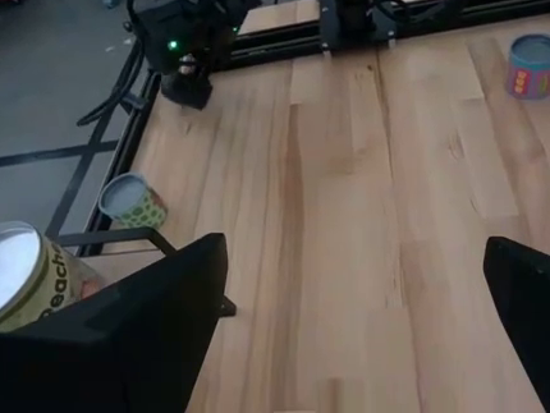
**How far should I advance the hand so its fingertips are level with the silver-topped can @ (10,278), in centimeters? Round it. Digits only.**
10

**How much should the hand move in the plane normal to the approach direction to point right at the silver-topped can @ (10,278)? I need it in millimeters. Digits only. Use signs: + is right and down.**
(-186, 70)

